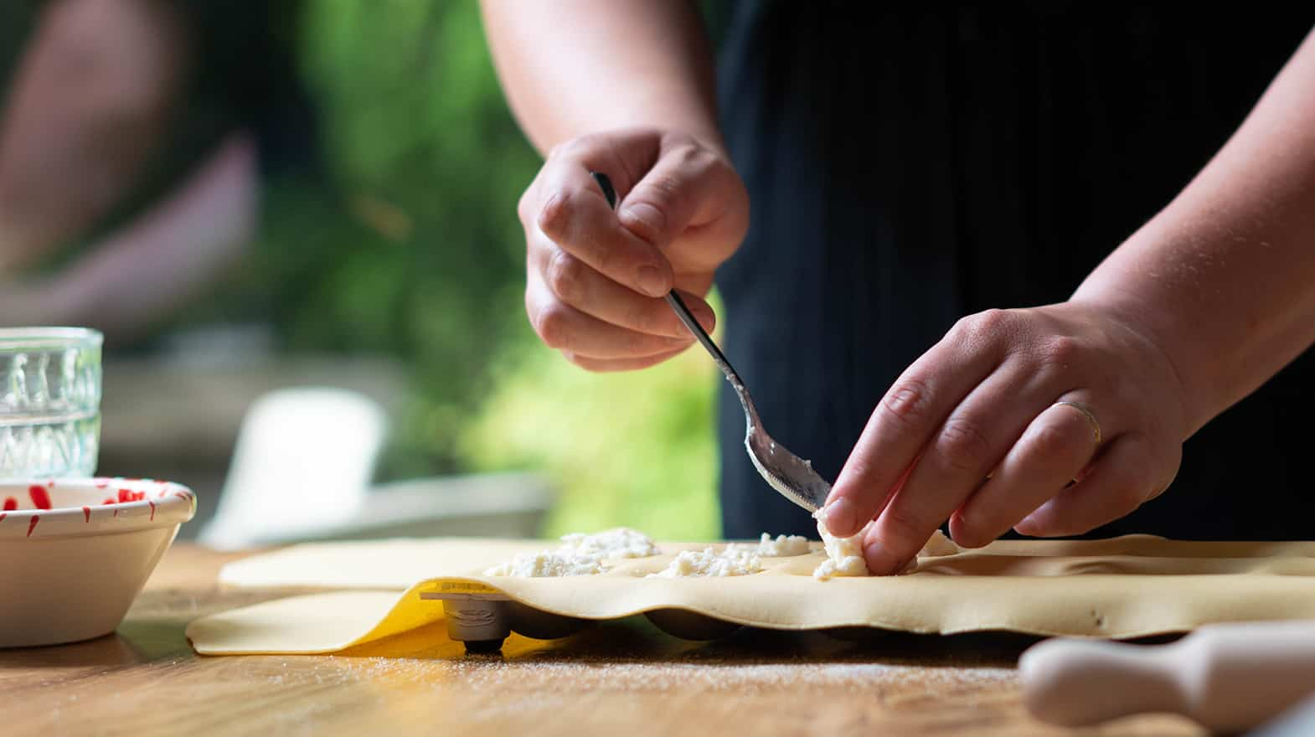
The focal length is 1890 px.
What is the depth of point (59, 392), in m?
0.679
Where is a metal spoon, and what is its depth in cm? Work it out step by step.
Position in the image: (756, 438)
Edge pixels: (593, 172), (814, 511)
Span in the image = √((814 − 593)² + (511 − 172)²) = 405 px
Physical span ≈ 13.5 cm
Distance from the camera = focal length × physical span / span in the image = 1890 × 13.5 / 405 = 63.0 cm
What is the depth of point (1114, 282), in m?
0.607
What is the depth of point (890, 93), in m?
0.824
